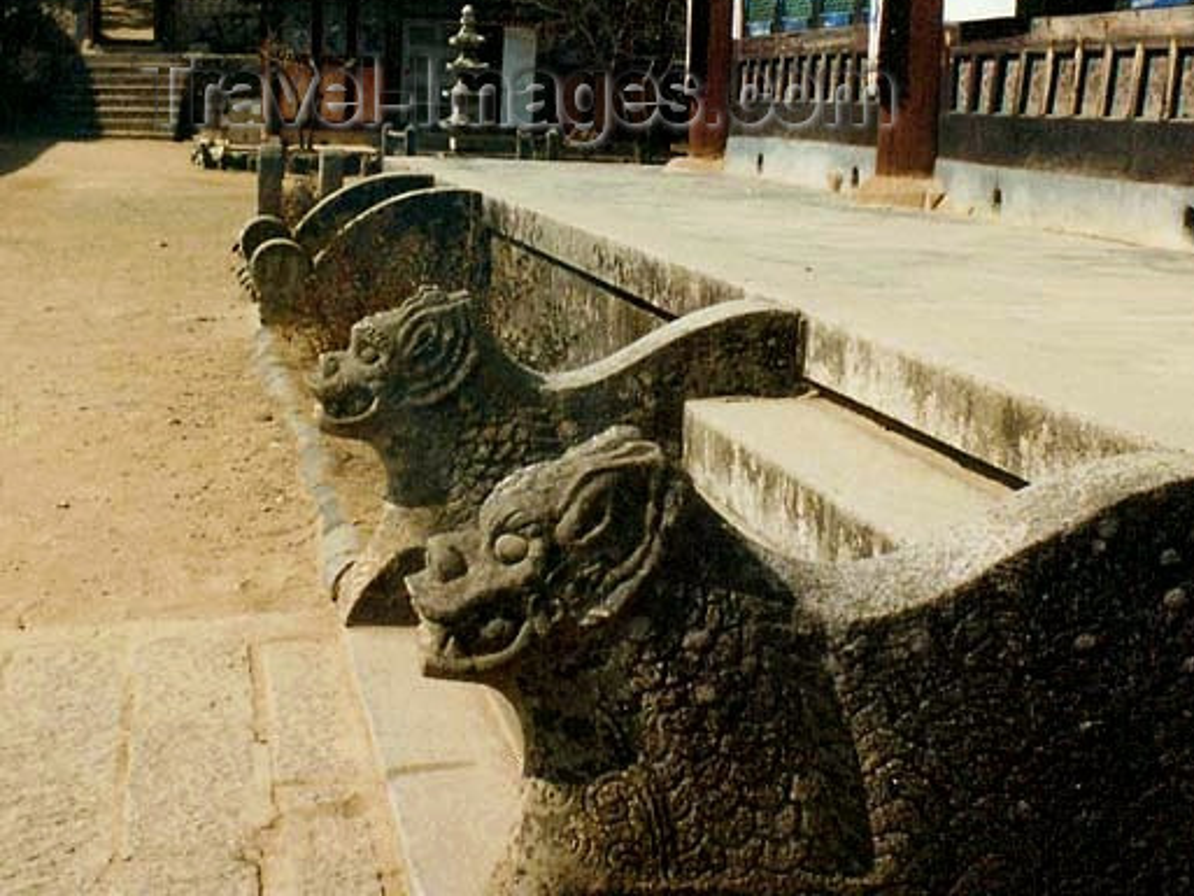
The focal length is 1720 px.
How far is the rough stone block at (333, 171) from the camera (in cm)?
1186.7
